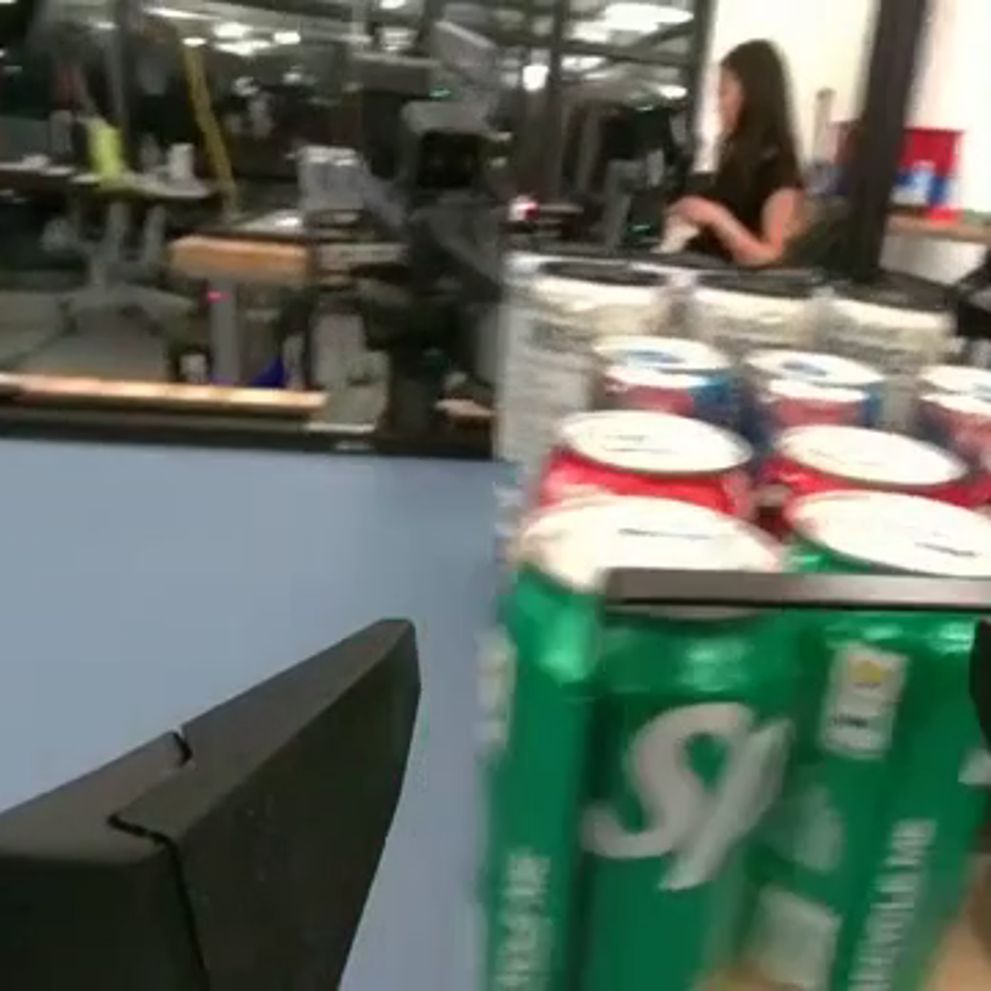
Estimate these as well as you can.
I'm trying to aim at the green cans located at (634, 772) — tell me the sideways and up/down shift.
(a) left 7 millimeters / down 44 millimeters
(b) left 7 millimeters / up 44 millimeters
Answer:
a
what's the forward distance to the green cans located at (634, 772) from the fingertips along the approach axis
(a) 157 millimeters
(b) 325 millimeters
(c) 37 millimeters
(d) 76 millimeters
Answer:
c
